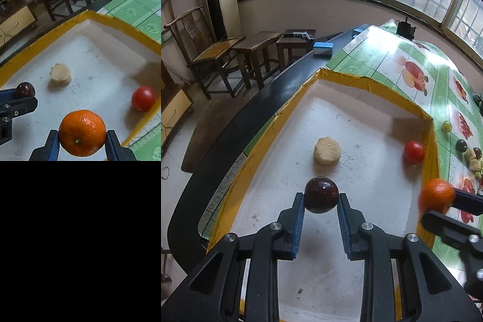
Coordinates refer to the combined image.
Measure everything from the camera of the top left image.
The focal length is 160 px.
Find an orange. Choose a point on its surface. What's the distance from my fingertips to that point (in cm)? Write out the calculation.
Where the fingertips would meet: at (80, 138), depth ≈ 12.9 cm
Orange: at (82, 132), depth ≈ 10.8 cm
Ahead = object depth − fingertip depth = 10.8 − 12.9 = -2.1 cm
Right of the fingertips ≈ 0.1 cm
Down from the fingertips ≈ -1.0 cm
Straight-line distance = √(ahead² + right² + down²) = √((-2.1)² + 0.1² + (-1.0)²) = 2.3 cm
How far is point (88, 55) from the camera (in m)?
0.24
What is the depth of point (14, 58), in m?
0.23
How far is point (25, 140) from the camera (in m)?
0.21
